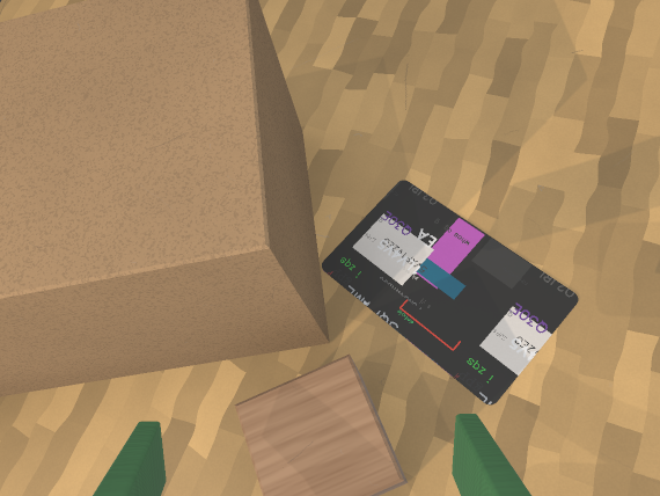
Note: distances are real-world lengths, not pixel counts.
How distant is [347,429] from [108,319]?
78mm

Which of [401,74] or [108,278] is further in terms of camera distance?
[401,74]

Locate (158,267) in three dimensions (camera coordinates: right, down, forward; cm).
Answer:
(-4.2, 0.5, 13.0)

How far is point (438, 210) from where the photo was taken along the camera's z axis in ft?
0.74

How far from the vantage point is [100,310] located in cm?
14.9

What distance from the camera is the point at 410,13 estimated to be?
0.27 m

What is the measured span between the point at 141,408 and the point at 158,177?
0.367 feet

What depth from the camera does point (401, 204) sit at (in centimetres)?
22.9

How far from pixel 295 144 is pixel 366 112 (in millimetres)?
52

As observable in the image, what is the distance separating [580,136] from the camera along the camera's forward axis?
0.23 metres

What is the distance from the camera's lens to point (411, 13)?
0.27 m

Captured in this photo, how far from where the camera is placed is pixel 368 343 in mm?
207

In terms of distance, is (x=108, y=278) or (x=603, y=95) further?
(x=603, y=95)

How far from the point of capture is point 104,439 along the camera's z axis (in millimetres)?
207

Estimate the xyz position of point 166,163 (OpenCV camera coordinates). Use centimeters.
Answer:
(-4.4, -2.2, 14.2)

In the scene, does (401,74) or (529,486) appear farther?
(401,74)

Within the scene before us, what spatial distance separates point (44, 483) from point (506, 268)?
0.20 m
